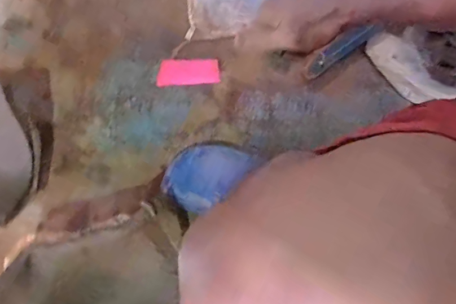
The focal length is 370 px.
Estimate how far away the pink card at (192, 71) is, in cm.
68.3
